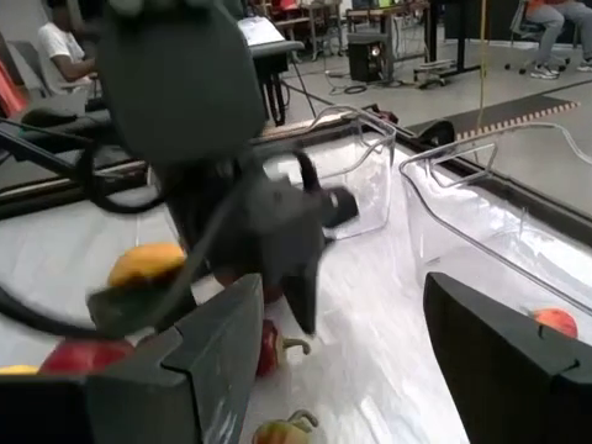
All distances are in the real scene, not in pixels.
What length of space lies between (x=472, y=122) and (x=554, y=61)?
6.410 feet

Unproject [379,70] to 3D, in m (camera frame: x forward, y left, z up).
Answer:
(4.731, -0.982, 1.779)

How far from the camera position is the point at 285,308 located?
37.2 cm

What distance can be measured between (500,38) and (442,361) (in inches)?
210.18

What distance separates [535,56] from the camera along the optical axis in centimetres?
426.9

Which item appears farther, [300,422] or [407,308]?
[407,308]

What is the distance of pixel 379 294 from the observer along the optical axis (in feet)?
1.221

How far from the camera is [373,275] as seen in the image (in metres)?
0.397

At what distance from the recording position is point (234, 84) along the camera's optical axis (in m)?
0.176

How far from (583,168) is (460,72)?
2.505 m

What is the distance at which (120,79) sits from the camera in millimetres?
164

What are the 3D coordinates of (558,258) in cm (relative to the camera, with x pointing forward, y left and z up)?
(36.9, -24.5, -3.4)

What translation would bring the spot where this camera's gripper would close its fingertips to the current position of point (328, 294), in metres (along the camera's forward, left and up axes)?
(0.276, -0.019, -0.050)

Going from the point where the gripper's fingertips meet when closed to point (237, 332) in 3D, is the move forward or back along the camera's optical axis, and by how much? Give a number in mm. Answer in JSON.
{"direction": "back", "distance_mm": 28}

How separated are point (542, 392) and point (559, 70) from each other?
499.5cm

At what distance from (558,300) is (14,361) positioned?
47.4 cm

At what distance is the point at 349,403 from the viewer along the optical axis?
0.918 ft

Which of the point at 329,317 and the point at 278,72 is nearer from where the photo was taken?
the point at 329,317

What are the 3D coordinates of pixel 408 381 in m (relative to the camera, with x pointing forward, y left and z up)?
(0.287, -0.081, -0.115)

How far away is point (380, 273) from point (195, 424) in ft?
1.156

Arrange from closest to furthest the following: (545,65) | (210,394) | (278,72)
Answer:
(210,394) < (278,72) < (545,65)

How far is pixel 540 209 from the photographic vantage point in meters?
0.423

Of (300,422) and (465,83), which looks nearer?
(300,422)

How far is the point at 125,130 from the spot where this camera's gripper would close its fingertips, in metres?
0.115

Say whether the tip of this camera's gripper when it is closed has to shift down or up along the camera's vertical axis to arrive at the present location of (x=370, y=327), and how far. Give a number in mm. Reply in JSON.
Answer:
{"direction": "down", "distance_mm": 70}

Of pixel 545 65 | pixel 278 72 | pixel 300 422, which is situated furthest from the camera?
pixel 545 65

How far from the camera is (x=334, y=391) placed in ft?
0.955
